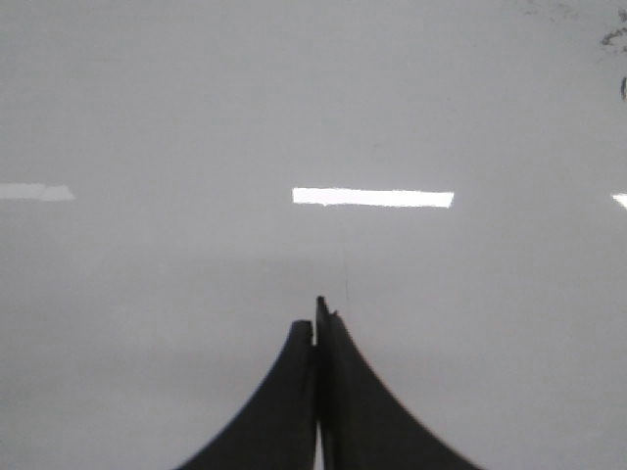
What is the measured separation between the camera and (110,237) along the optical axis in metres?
0.326

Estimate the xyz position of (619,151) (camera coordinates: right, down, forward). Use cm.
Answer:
(19.8, -4.6, 31.1)

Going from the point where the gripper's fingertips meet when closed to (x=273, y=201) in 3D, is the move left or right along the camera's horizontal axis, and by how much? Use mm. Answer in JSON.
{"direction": "left", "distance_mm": 27}

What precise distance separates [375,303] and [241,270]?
9.1 cm

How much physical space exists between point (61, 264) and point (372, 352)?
0.216 meters

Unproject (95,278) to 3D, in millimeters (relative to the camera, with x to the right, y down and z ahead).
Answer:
(-145, 37, 327)

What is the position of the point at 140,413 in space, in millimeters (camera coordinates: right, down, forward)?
(-113, 126, 324)

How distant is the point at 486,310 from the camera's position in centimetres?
31.2

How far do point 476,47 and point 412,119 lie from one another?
62 millimetres

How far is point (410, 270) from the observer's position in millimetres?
314

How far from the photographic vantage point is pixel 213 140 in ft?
1.058

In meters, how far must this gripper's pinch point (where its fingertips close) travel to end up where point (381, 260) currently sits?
0.204

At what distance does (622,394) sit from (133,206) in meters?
0.339

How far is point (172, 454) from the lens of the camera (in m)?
0.323

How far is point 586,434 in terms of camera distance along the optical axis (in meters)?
0.308

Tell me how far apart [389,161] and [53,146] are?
226 mm

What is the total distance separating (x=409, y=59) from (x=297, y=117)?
0.083m

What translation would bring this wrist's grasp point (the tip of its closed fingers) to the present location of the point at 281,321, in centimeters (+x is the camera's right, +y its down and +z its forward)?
(-2.2, 3.3, 20.1)

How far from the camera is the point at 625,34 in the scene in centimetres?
31.3

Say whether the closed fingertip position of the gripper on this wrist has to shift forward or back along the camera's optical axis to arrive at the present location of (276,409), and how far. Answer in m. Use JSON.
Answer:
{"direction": "back", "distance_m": 0.041}

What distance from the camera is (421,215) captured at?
1.033 ft

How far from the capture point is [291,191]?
1.047 ft
